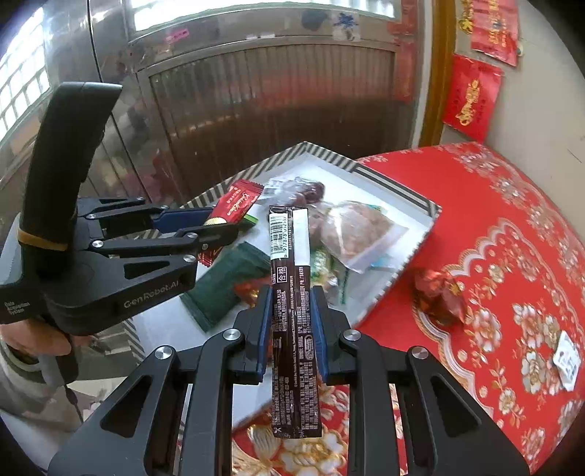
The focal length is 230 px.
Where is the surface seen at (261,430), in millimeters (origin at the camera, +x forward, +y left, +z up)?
(125, 22, -145)

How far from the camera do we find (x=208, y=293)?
0.20 metres

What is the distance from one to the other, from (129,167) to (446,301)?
58.3 centimetres

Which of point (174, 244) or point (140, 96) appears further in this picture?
point (140, 96)

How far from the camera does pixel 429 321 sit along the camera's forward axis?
0.17m

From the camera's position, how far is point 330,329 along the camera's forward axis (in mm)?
83

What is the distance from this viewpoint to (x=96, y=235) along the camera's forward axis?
0.09 metres

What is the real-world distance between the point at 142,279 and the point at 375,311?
0.18 meters

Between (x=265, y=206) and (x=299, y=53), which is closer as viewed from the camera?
(x=265, y=206)

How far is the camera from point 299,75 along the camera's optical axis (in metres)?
0.40

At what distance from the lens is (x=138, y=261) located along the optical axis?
0.09 metres

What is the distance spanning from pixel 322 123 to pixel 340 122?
53 millimetres

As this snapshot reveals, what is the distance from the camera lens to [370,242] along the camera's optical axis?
168 millimetres

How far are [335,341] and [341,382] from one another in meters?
0.02

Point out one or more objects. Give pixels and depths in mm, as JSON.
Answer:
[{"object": "brown barcoded bar", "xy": [293, 311], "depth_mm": 113}]

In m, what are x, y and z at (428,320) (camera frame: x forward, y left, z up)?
(0.169, -0.128, -0.074)

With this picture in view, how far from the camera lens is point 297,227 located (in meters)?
0.14

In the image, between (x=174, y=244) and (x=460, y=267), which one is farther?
(x=460, y=267)
